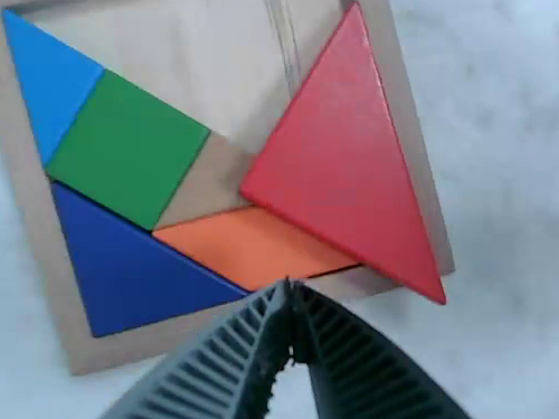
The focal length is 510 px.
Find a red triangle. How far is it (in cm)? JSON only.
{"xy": [342, 172], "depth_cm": 15.3}
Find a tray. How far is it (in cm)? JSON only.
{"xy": [30, 219], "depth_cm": 15.2}
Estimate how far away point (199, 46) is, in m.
0.150
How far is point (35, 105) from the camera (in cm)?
15.0
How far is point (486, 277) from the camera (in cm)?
15.9
